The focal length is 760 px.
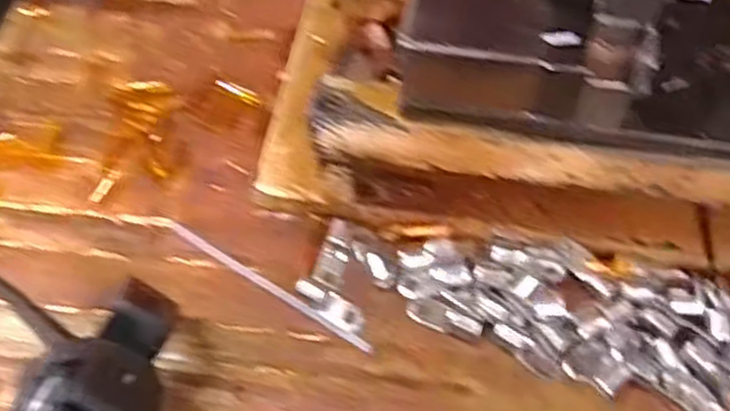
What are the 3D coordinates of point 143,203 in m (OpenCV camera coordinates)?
(-0.108, -0.001, 0.376)

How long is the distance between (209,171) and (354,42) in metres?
0.106

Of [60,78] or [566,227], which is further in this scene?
[60,78]

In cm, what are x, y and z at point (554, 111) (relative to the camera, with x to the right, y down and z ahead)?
(6.8, -3.4, 27.2)

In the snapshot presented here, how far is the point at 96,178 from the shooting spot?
380mm

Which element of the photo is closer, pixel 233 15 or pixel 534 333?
pixel 534 333

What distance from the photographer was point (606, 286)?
1.096 feet

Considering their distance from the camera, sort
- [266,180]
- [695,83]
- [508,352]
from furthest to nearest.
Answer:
[266,180] → [508,352] → [695,83]

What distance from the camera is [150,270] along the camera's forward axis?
0.355 metres

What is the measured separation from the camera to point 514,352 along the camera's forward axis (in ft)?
1.077

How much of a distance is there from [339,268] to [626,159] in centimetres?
13.8

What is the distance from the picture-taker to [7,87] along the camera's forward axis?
0.410 m

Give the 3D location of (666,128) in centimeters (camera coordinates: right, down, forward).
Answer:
(10.9, -2.8, 27.3)

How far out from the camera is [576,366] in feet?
1.064

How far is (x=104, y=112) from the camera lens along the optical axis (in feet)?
1.309

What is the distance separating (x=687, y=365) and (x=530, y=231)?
87 millimetres

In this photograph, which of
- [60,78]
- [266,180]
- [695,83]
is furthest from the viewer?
[60,78]

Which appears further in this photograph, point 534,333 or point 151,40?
point 151,40

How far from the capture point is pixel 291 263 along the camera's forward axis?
0.355 metres

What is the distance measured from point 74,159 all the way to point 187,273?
0.088m

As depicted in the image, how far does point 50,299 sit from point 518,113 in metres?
0.220

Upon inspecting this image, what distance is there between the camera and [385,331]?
0.338 metres

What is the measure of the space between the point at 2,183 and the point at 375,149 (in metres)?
0.198
